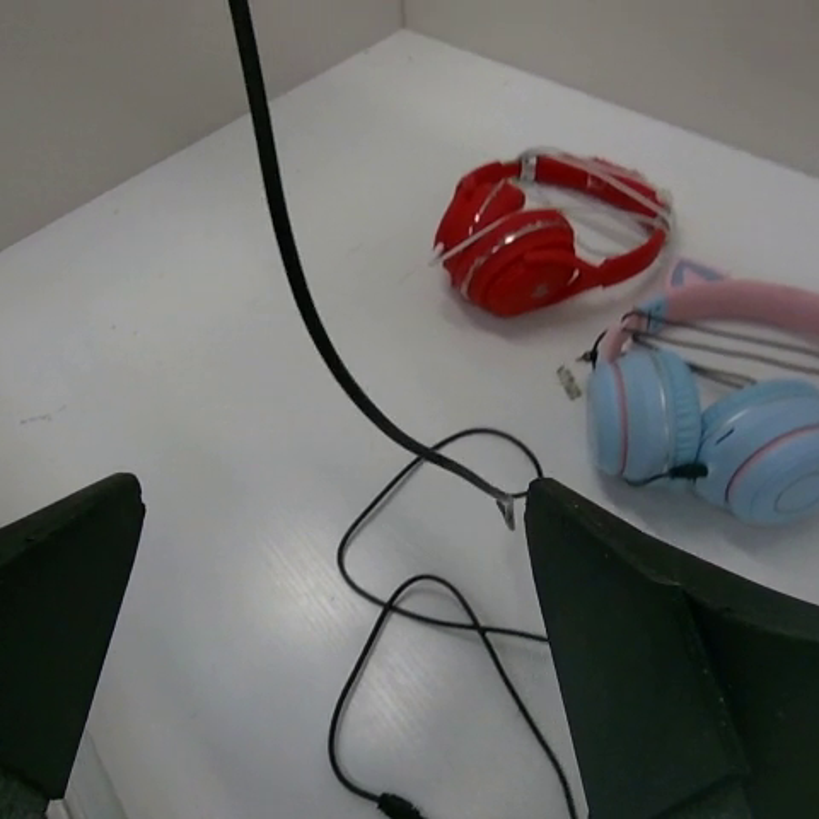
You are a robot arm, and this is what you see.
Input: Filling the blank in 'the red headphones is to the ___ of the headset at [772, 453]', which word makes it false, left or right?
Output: right
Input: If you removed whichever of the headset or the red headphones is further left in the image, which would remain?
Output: the headset
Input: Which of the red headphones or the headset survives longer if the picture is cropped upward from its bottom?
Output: the red headphones
